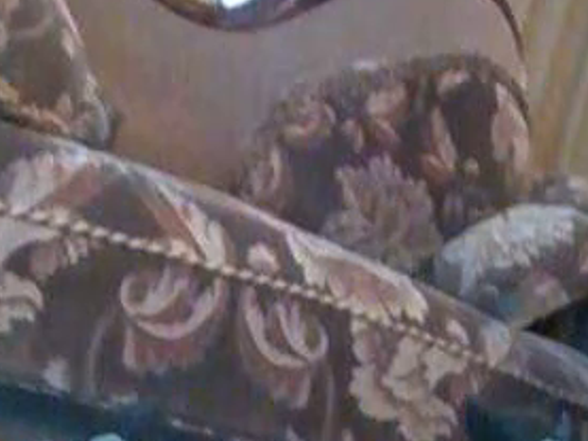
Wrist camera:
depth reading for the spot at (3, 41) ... 89.6 centimetres.
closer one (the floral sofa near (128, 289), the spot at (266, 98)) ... The floral sofa near (128, 289).
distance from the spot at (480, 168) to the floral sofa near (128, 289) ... 114.6 centimetres.
